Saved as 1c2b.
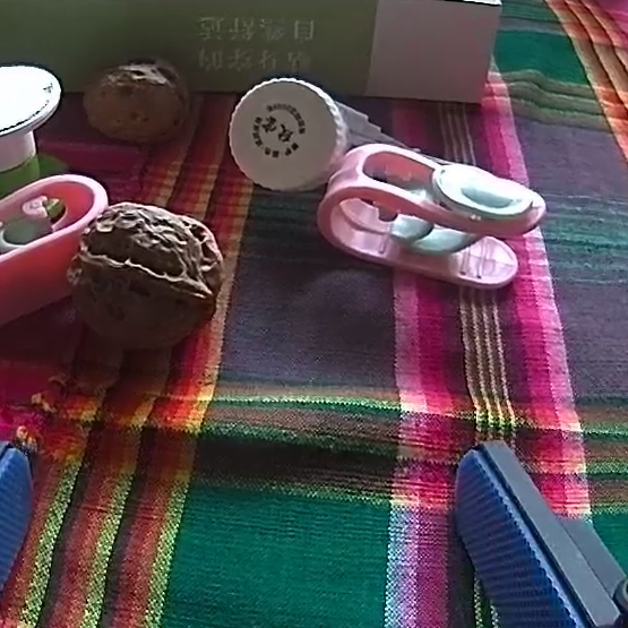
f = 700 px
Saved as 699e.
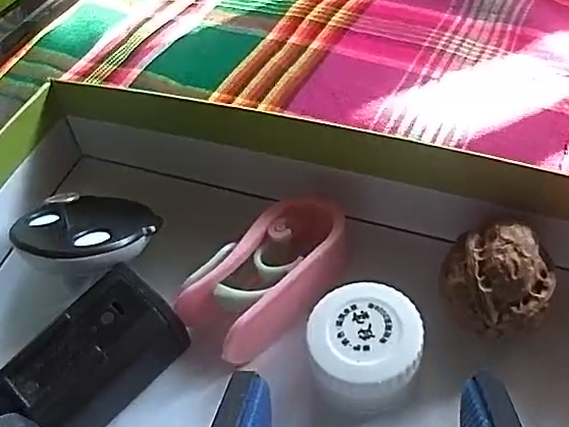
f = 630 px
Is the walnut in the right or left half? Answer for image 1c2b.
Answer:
left
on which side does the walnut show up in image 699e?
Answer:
right
